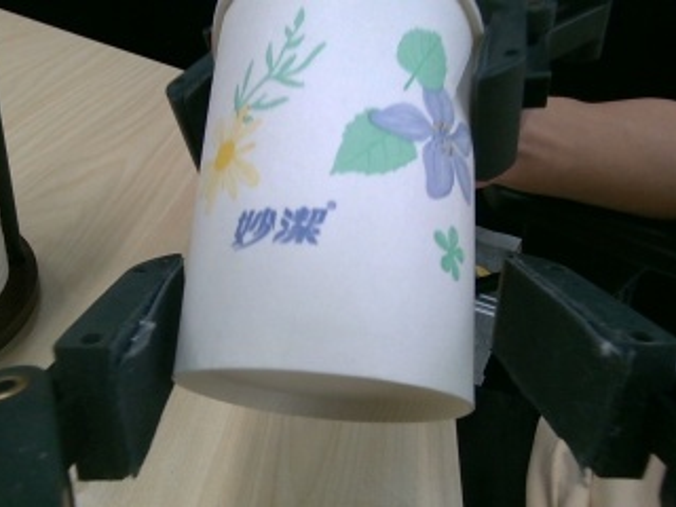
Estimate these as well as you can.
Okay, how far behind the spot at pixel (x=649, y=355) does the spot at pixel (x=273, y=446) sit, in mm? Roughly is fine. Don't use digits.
One hundred twenty-three millimetres.

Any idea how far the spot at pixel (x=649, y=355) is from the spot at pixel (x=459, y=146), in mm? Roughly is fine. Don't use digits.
Forty-three millimetres.

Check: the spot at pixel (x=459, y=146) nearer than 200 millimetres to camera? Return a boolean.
True

